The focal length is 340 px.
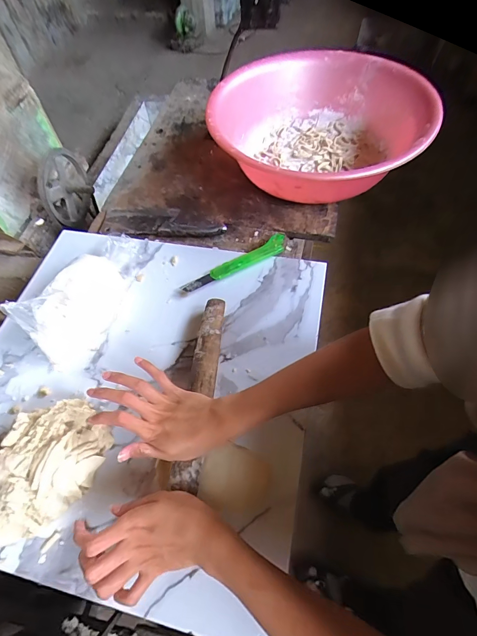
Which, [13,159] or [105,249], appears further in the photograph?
[13,159]

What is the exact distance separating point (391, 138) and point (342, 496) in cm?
100.7

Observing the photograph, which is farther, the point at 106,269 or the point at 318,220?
the point at 318,220

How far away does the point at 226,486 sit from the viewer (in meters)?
0.39

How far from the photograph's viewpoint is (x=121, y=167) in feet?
6.36

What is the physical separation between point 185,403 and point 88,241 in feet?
1.30

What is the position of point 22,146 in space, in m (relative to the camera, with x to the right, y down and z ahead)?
(-0.563, -0.448, 0.878)

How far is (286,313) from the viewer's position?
516 millimetres

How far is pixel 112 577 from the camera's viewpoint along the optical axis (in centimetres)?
31.4

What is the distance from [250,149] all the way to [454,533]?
2.413 ft

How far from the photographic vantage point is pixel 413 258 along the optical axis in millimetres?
1806

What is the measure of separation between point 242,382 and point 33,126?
3.065ft

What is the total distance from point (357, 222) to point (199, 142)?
927mm

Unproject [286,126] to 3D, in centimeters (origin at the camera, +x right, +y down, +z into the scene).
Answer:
(11.1, -44.4, 77.9)

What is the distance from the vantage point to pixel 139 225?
639 mm

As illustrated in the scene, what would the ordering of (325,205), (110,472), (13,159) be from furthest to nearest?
(13,159) > (325,205) > (110,472)

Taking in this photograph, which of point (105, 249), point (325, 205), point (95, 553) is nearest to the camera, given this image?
point (95, 553)

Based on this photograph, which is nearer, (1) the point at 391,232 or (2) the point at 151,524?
(2) the point at 151,524

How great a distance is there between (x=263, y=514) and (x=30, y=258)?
884 mm

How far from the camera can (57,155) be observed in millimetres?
873

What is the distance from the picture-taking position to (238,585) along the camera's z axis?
11.56 inches

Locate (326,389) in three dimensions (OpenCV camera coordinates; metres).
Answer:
(0.097, 0.079, 0.373)

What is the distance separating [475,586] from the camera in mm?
374
